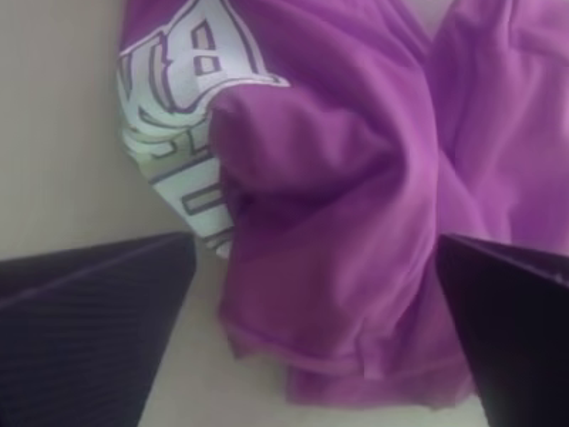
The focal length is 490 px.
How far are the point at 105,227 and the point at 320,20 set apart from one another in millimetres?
165

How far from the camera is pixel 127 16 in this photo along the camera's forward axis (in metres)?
0.240

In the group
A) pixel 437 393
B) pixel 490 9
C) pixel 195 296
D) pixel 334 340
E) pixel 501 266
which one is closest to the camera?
pixel 501 266

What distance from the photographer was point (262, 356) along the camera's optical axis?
23.8cm

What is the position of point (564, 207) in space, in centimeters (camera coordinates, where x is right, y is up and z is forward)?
(10.0, -0.1, 15.6)

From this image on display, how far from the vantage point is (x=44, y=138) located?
0.862 feet

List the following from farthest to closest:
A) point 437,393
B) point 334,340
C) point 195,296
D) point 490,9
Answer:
point 195,296
point 437,393
point 334,340
point 490,9

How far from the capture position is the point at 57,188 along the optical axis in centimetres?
26.2

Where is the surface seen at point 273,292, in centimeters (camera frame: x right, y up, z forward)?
(-0.4, -2.8, 17.1)

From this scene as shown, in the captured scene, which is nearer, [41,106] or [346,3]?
[346,3]

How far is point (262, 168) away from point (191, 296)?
11.6 cm

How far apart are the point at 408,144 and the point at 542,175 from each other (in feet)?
0.178

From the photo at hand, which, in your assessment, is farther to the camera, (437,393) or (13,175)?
(13,175)

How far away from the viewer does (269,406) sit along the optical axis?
0.239 metres

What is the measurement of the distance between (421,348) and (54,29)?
0.262 metres

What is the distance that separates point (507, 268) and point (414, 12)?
6.54 inches

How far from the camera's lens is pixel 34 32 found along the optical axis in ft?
0.861

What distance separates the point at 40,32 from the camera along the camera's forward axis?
0.261 m

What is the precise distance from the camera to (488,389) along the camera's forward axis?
0.092 meters

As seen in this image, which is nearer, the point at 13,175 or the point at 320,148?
the point at 320,148

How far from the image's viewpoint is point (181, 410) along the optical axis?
252 mm

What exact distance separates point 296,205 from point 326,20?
0.212 ft

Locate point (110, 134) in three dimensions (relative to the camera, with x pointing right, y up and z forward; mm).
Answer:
(-95, 40, 251)
